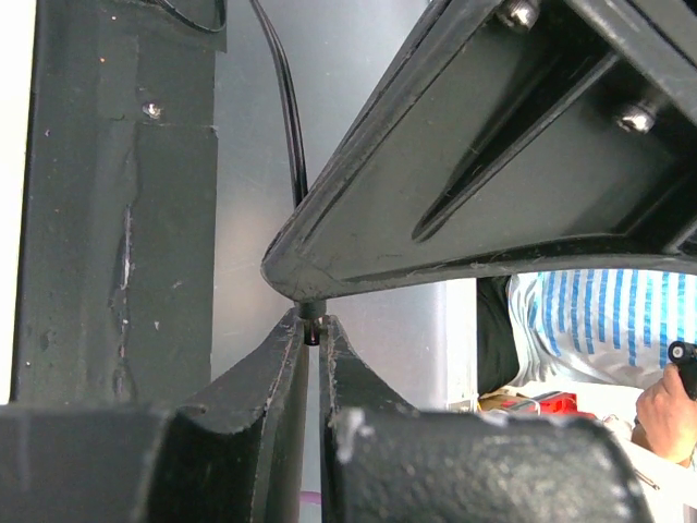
The spot at pixel (657, 143) or the spot at pixel (1, 264), farther from camera?

the spot at pixel (1, 264)

How far is the spot at pixel (56, 92) located from the spot at pixel (657, 143)? No need to be exact.

33 centimeters

From the camera, how far is the spot at pixel (649, 26)? No need to be exact.

7 centimeters

Find which of the spot at pixel (610, 211) and the spot at pixel (186, 341) lies farther from the camera.

the spot at pixel (186, 341)

Calculate the distance from the spot at pixel (186, 341) to the spot at pixel (610, 211). No need to be exact.

31 centimeters

Work out how far the spot at pixel (154, 340) is from the camera's viewpoint. No need to be exact.

33 centimeters

